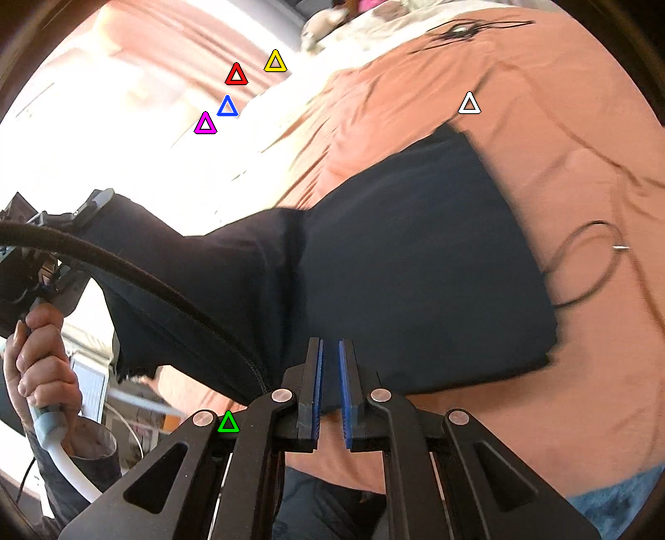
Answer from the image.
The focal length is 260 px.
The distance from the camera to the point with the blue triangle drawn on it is 55.1 in.
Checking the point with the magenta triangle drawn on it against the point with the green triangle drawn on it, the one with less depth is the point with the green triangle drawn on it.
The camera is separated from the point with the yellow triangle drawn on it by 43.9 in.
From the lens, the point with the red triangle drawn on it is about 46.9 in away.
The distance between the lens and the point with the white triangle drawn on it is 9.8 in.
